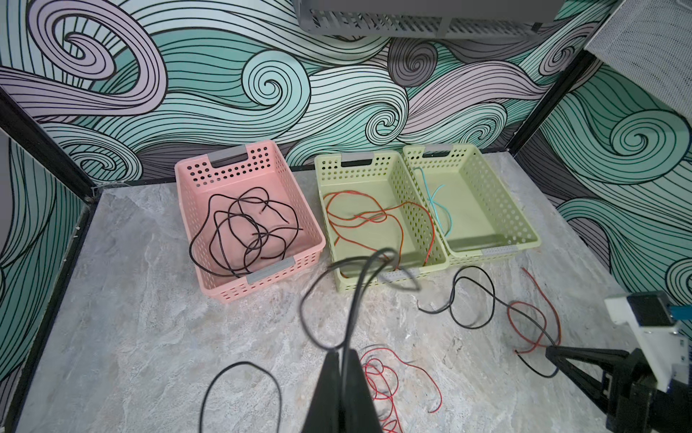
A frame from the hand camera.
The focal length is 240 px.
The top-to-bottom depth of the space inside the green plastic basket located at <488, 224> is 8cm.
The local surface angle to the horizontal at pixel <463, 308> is 0°.
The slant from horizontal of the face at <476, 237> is 2°.
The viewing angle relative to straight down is 37°.
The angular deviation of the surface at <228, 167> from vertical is 9°.
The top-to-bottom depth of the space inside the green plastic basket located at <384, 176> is 8cm.
